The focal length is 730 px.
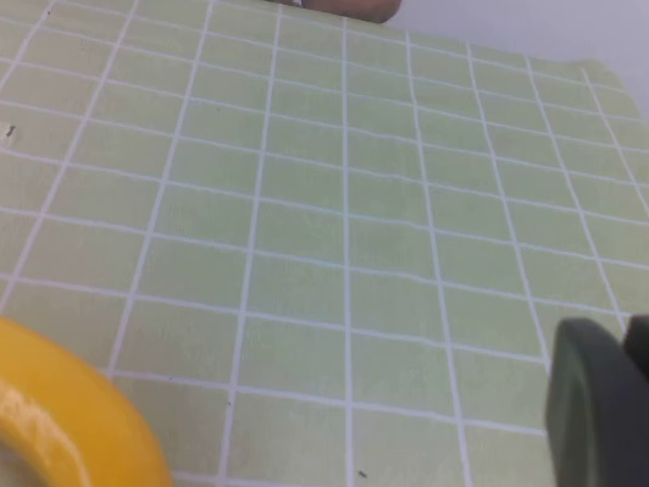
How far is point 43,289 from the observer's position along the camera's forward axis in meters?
0.317

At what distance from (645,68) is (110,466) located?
0.661 metres

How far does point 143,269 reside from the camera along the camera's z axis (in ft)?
1.115

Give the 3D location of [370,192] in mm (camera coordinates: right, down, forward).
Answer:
(27, -30, 426)

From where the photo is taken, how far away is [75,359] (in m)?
0.259

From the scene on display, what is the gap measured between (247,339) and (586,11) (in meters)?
0.517

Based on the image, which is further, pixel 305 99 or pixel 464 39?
pixel 464 39

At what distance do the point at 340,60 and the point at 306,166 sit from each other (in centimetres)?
13.5

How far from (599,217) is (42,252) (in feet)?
1.086

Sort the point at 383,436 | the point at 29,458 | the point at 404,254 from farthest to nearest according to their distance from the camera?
the point at 404,254 > the point at 383,436 > the point at 29,458

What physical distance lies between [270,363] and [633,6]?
54.2 cm

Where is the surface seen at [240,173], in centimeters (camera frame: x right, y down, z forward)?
(-4.6, -3.9, 40.7)

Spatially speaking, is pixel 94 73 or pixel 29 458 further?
pixel 94 73

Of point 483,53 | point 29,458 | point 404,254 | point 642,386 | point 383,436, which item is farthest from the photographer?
point 483,53

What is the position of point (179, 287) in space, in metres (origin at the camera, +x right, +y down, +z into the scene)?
(-0.066, 0.020, 0.337)

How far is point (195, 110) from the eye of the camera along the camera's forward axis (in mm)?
439

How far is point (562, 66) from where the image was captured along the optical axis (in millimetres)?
618

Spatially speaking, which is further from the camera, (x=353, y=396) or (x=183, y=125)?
(x=183, y=125)

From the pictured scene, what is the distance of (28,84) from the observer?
41.4cm

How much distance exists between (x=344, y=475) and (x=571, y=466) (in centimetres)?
19.7

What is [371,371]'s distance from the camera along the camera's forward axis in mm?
332

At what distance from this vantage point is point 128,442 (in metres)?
0.239

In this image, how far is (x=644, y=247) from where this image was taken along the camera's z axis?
456mm
